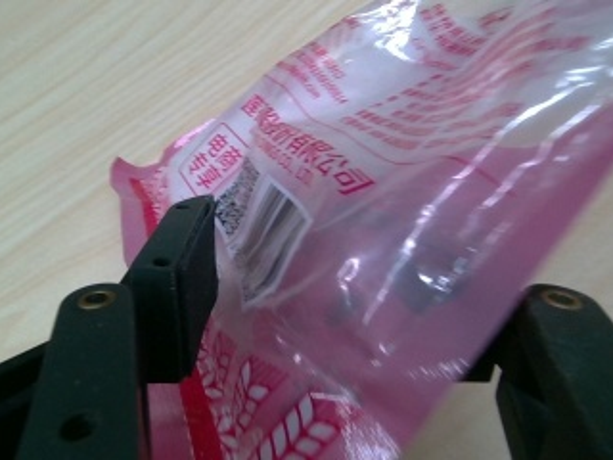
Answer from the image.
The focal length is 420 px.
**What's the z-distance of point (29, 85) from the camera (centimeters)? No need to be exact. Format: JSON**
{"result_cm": 22}

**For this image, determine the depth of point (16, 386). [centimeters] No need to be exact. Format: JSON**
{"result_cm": 6}

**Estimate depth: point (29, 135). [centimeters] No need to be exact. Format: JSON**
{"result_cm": 21}

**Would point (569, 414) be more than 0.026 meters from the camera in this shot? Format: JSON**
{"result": true}

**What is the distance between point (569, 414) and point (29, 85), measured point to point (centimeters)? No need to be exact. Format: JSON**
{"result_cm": 27}

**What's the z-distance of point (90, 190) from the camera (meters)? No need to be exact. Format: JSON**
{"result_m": 0.19}

